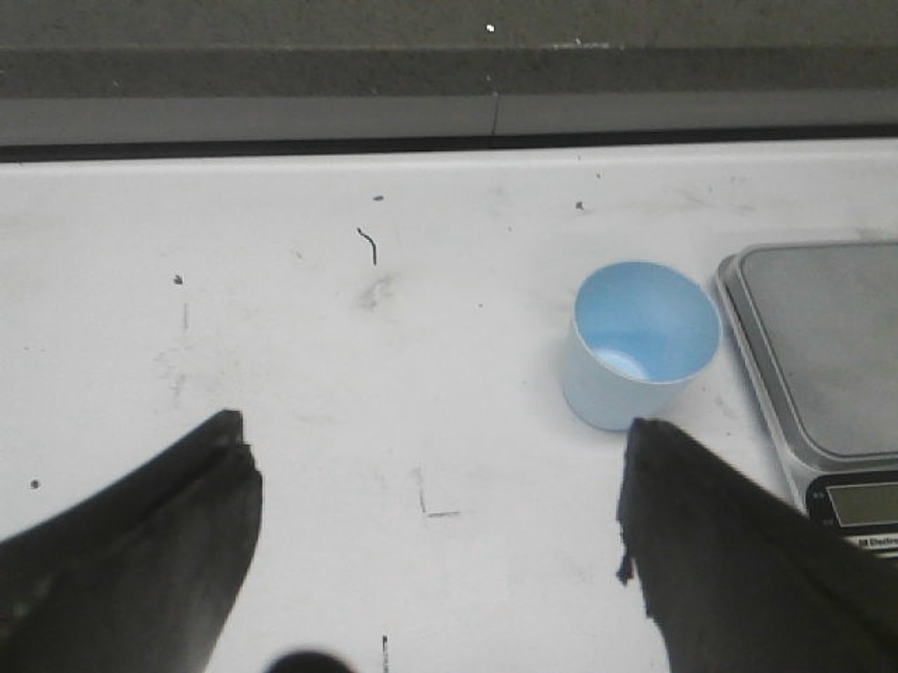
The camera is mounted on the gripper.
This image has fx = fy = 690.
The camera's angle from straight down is 32 deg.
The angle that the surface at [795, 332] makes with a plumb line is 87 deg.
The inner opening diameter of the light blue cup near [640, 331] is 72 mm.
